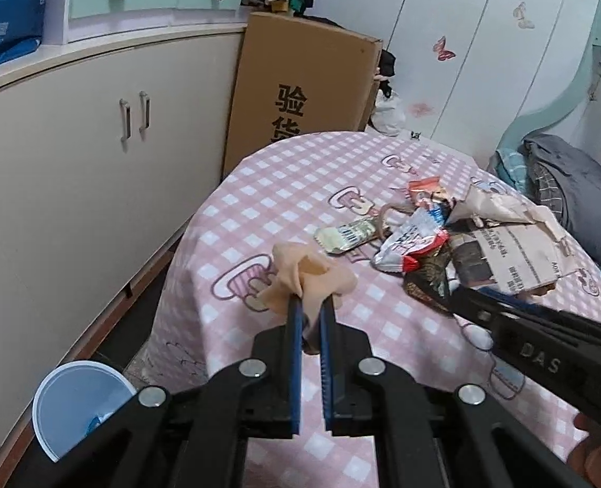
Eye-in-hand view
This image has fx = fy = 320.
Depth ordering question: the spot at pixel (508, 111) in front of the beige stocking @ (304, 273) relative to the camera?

no

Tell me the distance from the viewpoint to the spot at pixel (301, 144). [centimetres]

39.9

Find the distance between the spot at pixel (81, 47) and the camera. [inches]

16.4

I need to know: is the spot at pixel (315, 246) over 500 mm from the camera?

no

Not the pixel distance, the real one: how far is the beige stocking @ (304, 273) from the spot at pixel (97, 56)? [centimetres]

63.1

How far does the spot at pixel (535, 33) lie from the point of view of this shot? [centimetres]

105.6

